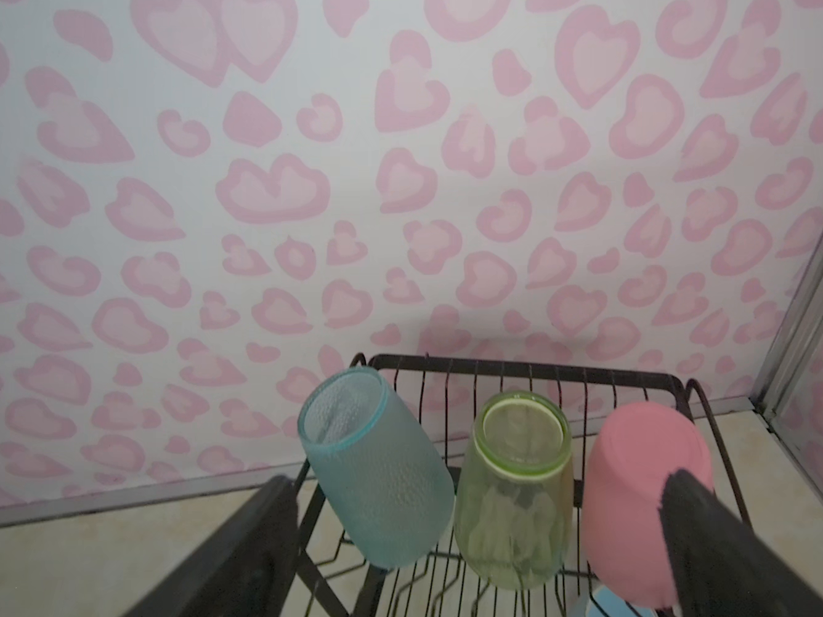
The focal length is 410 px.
If a robot asked for the leftmost of the green tumbler @ x=512, y=507 and the racked pink tumbler @ x=648, y=443 picked the green tumbler @ x=512, y=507, did it make a mistake?
a: yes
b: no
b
Looking at this photo, which side of the racked pink tumbler @ x=648, y=443 holds the green tumbler @ x=512, y=507, right or left?
a: right
b: left
b
